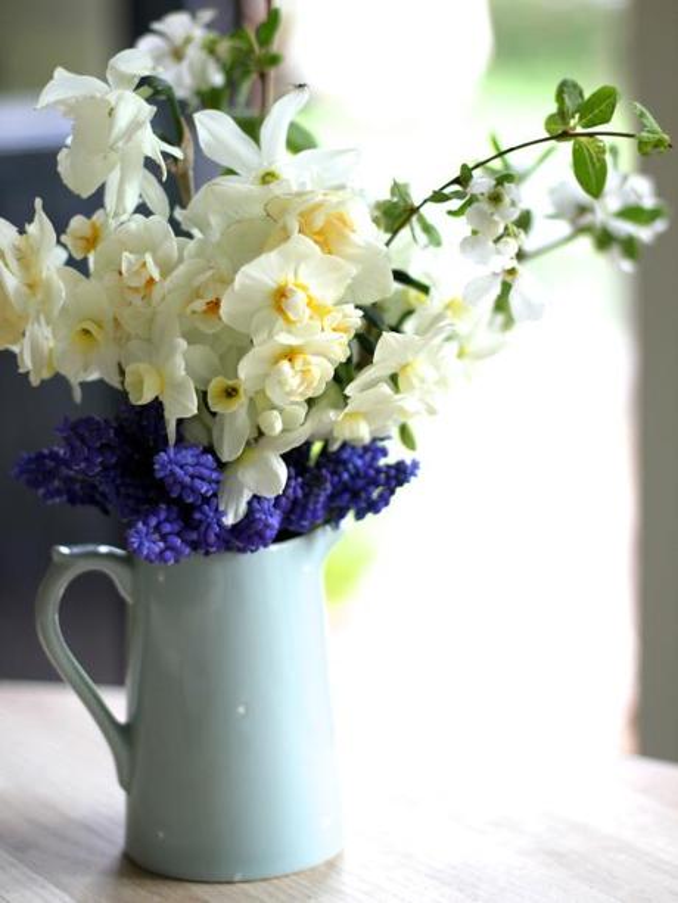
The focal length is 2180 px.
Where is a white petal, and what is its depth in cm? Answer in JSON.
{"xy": [280, 125], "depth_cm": 109.2}
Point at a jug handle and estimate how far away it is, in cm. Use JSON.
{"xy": [59, 645], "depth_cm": 118.7}
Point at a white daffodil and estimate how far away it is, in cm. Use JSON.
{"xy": [109, 134], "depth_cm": 107.1}
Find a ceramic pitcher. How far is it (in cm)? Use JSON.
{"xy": [217, 709], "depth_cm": 115.3}
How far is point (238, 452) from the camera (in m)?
1.089
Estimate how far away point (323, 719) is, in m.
1.188
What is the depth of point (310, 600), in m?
1.177
